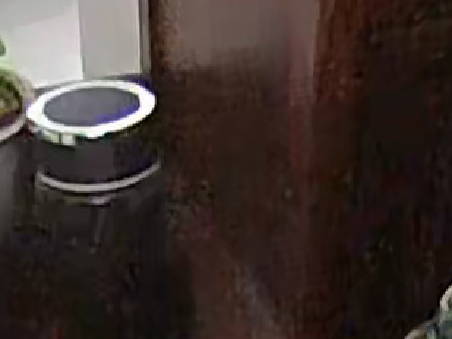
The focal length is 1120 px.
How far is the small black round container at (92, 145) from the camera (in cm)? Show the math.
Opposite edges: (29, 135), (157, 135)
True size ≈ 7.8 cm
Size in pixels = 157 - 29 = 128 px
Distance = focal length * true size / size in pixels = 1120 * 7.8 / 128 = 68.2 cm
